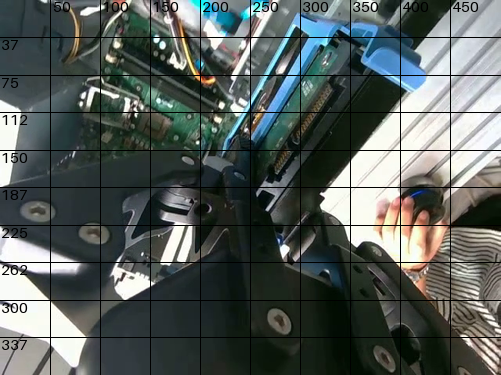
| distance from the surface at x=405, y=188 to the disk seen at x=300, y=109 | 415 mm |
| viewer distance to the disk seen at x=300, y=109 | 128 mm |
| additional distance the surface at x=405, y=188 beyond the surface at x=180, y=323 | 416 mm |
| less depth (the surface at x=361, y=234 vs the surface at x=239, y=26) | The surface at x=239, y=26 |
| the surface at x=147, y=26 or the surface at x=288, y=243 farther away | The surface at x=147, y=26 |
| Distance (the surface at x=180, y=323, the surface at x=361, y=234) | 537 mm |
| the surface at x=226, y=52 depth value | 335 mm |
